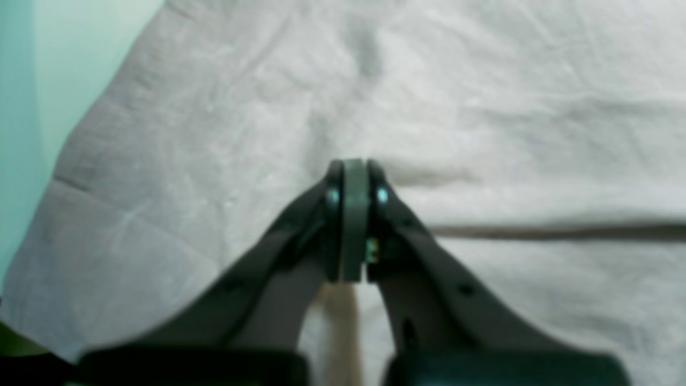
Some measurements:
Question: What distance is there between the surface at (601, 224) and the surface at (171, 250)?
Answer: 21.0 cm

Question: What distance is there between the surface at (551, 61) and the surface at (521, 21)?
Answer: 2.6 cm

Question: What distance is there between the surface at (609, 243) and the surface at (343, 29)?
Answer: 17.0 cm

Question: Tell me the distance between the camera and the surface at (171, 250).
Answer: 14.3 cm

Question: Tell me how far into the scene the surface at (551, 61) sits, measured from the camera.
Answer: 14.8 cm

